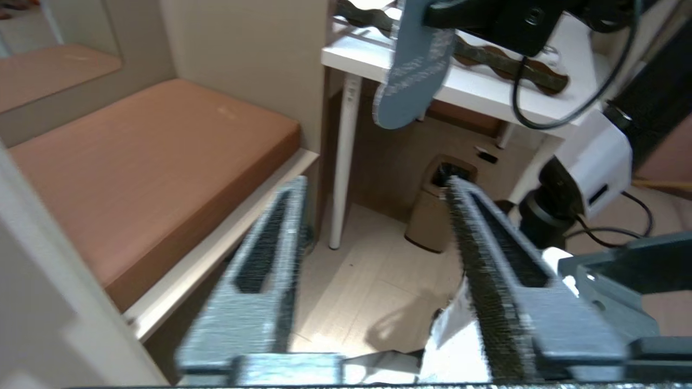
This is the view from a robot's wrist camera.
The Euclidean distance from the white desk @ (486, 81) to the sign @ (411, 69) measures 60.8 cm.
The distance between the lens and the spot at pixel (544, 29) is 23.5 cm.
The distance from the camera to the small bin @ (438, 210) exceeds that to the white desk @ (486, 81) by 47.2 cm.
